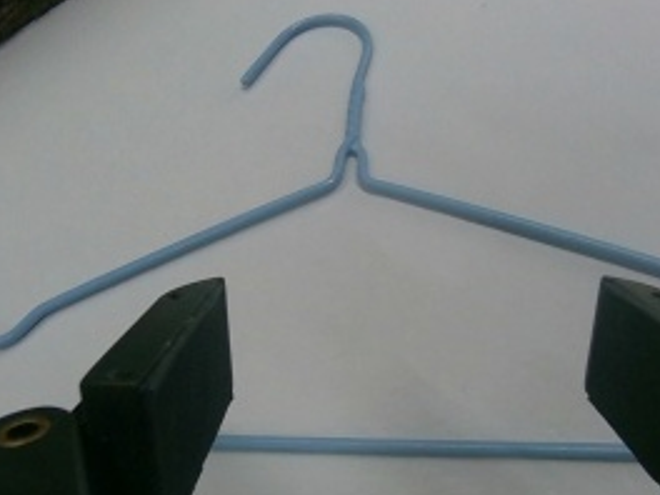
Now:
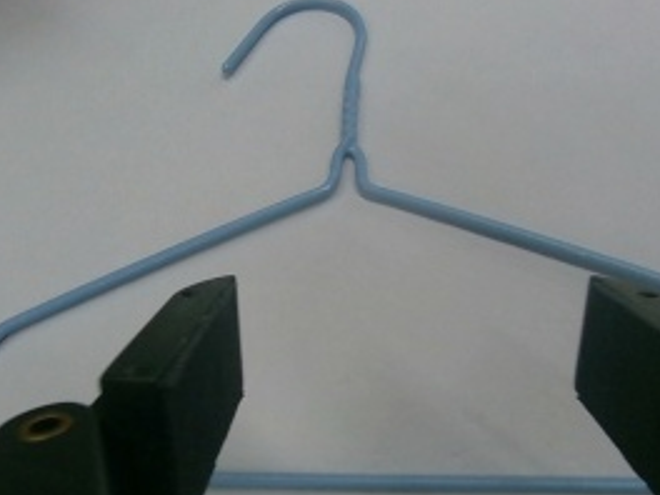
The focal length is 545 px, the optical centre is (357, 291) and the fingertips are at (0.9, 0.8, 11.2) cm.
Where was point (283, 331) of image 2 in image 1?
[285, 311]
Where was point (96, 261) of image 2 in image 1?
[123, 251]
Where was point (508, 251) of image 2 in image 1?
[500, 236]
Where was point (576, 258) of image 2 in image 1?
[565, 242]
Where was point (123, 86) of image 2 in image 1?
[155, 99]
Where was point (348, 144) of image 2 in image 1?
[351, 143]
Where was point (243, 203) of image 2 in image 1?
[255, 198]
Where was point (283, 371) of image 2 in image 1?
[284, 347]
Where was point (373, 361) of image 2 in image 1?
[368, 338]
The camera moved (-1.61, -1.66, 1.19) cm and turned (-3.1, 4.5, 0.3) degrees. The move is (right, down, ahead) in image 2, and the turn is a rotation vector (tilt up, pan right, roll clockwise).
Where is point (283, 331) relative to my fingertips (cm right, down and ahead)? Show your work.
Same point in image 1: (285, 311)
Lens distortion: small
Without the rotation = (285, 311) rotated by (3.1, -4.5, -0.3) degrees = (241, 282)
Shift in y = 282 − 331 = -49 px
Pixels from centre = 282 − 291 = -9 px
Depth = (focal length × move down − pixels from centre × move ahead) ÷ shift = (545 × (-1.66) − (-9) × 1.19) ÷ (-49) = (-904.7 − (-10.71)) ÷ (-49) = -893.99 ÷ (-49) = 18.2 cm
Right of the camera = (x − centre x) × depth ÷ focal length = (283 − 357) × 18.2 ÷ 545 = -2.5 cm
Down from the camera = (y − centre y) × depth ÷ focal length = (331 − 291) × 18.2 ÷ 545 = 1.3 cm
From the fingertips = (right, down, depth) − fingertips = (-2.5, 1.3, 18.2) − (0.9, 0.8, 11.2) = (-3.4, 0.5, 7.0) cm
Between the fingers? no
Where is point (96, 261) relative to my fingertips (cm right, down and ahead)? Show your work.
Same point in image 1: (123, 251)
Lens distortion: small
Without the rotation = (123, 251) rotated by (3.1, -4.5, -0.3) degrees = (69, 220)
Shift in y = 220 − 261 = -41 px
Pixels from centre = 220 − 291 = -71 px
Depth = (focal length × move down − pixels from centre × move ahead) ÷ shift = (545 × (-1.66) − (-71) × 1.19) ÷ (-41) = (-904.7 − (-84.49)) ÷ (-41) = -820.21 ÷ (-41) = 20.0 cm
Right of the camera = (x − centre x) × depth ÷ focal length = (96 − 357) × 20.0 ÷ 545 = -9.6 cm
Down from the camera = (y − centre y) × depth ÷ focal length = (261 − 291) × 20.0 ÷ 545 = -1.1 cm
From the fingertips = (right, down, depth) − fingertips = (-9.6, -1.1, 20.0) − (0.9, 0.8, 11.2) = (-10.5, -1.9, 8.8) cm
Between the fingers? no
